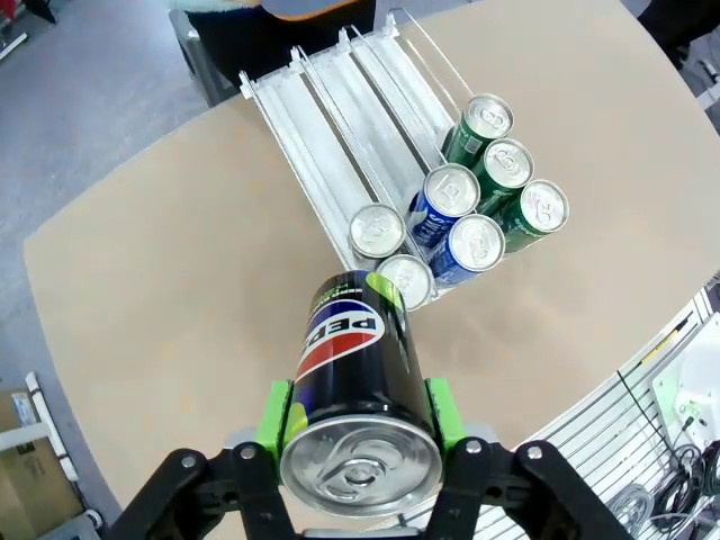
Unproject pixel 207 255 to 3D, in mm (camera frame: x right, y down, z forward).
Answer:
(-196, -22, 489)

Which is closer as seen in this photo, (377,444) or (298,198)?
(377,444)

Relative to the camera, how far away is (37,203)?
140.8 centimetres

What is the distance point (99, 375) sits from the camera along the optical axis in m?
0.466

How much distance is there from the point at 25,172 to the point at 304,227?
1.870 meters

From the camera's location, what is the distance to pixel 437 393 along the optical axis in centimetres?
13.2

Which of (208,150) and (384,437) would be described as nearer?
(384,437)

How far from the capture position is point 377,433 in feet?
0.336

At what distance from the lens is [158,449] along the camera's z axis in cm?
45.4

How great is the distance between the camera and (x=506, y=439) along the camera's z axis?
460 millimetres

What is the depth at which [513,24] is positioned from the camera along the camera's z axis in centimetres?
54.5

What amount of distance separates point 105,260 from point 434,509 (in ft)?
1.834

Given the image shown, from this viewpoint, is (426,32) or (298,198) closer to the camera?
(298,198)

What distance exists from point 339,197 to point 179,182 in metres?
0.222

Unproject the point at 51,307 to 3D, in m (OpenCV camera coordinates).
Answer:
(-0.465, 0.051, 0.477)

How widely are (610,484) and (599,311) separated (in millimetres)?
379

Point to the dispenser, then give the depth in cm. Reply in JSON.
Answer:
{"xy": [326, 113], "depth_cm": 51.2}

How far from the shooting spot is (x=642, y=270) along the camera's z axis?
1.611ft
